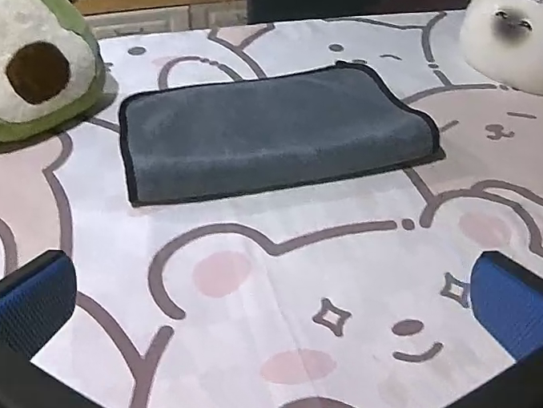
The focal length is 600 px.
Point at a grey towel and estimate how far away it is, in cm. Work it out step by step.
Position in the image: (330, 123)
Endpoints: (122, 154), (413, 110)
Size in pixels = sqrt((413 - 122)^2 + (154 - 110)^2) = 294 px
True size ≈ 29.4 cm
Distance = focal length * true size / size in pixels = 600 * 29.4 / 294 = 60.0 cm
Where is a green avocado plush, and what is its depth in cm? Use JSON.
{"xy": [14, 54], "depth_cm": 56.0}
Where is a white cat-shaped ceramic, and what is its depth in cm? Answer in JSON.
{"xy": [516, 40], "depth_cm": 68.3}
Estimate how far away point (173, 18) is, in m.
2.330
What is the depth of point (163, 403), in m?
0.350
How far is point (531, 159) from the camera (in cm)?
58.6
